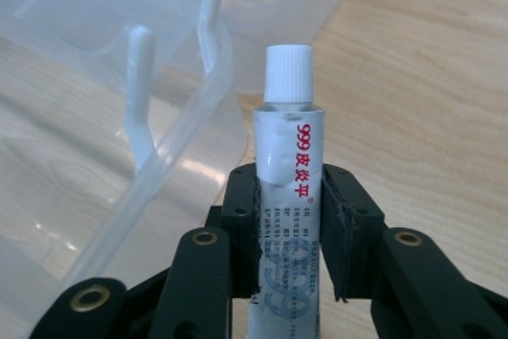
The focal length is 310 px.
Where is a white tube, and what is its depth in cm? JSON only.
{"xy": [285, 184], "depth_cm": 8.9}
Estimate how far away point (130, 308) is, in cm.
6.2
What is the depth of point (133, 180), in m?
0.241
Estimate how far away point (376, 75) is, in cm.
25.4
